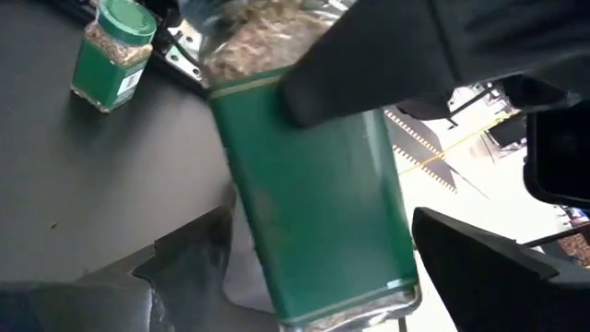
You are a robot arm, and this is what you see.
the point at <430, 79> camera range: 6.2 cm.
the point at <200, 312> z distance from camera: 8.4 cm.
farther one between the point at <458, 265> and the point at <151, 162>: The point at <151, 162>.
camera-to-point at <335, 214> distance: 7.7 cm.
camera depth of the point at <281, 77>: 7.1 cm.
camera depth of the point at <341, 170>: 7.6 cm.
